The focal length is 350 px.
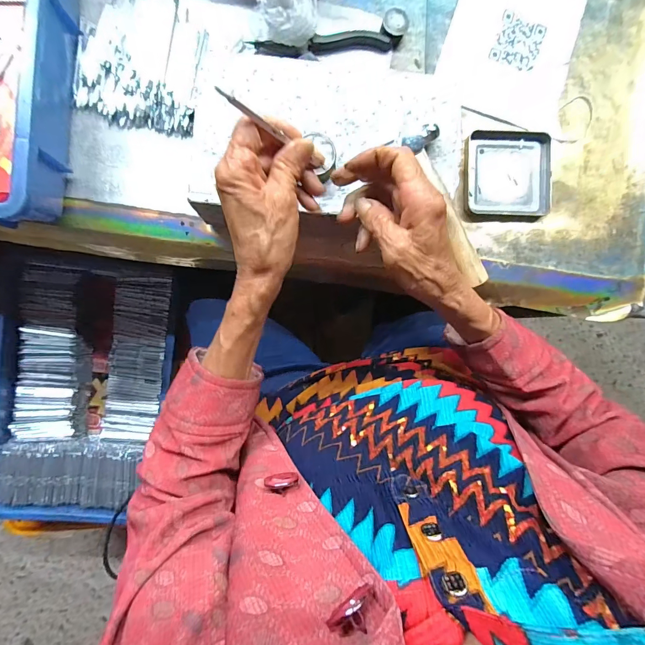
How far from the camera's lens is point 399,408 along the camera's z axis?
0.976 feet

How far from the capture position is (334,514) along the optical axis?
9.23 inches

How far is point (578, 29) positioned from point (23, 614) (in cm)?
161.6

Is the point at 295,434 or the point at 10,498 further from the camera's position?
the point at 10,498

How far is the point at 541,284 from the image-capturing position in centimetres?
41.6

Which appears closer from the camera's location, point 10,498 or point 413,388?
point 413,388

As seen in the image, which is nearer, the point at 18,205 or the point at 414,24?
the point at 18,205

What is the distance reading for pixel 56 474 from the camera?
1.913 ft

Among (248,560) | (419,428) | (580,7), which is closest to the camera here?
(248,560)

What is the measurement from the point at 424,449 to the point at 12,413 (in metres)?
0.69

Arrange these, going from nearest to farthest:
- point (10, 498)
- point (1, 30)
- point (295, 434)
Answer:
point (295, 434) < point (1, 30) < point (10, 498)

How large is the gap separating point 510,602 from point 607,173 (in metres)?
0.48

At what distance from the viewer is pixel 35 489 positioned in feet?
1.90

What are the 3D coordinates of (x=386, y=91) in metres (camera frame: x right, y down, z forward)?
(0.060, -0.216, 0.323)

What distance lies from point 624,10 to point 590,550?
2.028 feet

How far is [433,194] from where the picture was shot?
0.762ft

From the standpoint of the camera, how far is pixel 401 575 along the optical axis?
0.18 meters

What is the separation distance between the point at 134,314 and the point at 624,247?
2.324 feet

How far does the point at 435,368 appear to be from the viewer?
40.0 cm

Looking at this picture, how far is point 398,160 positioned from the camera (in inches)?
9.34

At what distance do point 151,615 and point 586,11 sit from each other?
2.393 feet

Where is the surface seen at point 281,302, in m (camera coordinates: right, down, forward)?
(-0.098, -0.049, 0.846)

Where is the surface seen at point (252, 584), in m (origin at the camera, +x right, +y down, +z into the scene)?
(-0.037, 0.141, 0.190)
